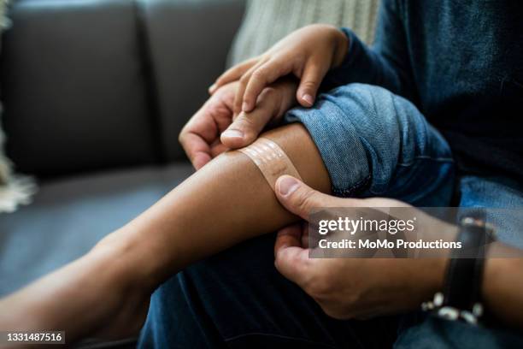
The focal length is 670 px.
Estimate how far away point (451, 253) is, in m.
0.454
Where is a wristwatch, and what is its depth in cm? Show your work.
Location: (464, 273)
Edges: (452, 319), (480, 213)
Size in pixels = √((480 - 452)² + (319 - 213)²) = 110 px
Physical size ≈ 7.4 cm
Depth = focal length × physical size / size in pixels = 670 × 7.4 / 110 = 45.1 cm
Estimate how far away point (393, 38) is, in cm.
65.2
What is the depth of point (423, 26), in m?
0.615
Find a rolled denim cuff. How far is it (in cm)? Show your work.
Location: (335, 145)
Edges: (312, 108), (361, 189)
Size in pixels = √((361 - 312)² + (189 - 108)²) = 95 px
Physical size ≈ 7.2 cm
Depth = focal length × physical size / size in pixels = 670 × 7.2 / 95 = 50.8 cm
